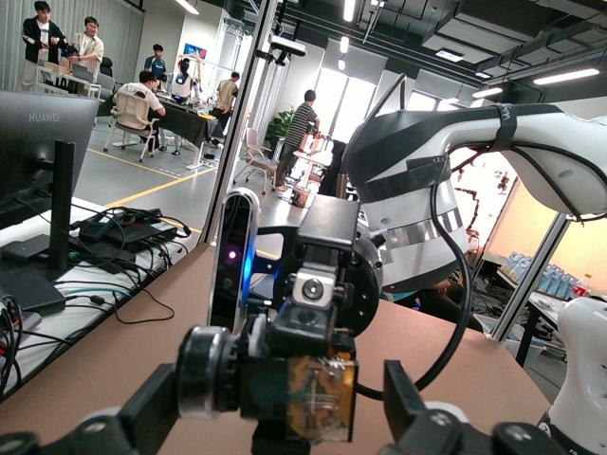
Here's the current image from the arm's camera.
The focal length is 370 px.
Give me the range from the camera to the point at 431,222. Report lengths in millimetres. 396 millimetres
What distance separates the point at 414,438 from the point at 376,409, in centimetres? 82.3 centimetres
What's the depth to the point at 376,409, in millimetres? 831 millimetres
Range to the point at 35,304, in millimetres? 771 millimetres
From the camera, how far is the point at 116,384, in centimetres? 67.2 centimetres
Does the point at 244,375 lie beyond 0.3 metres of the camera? No
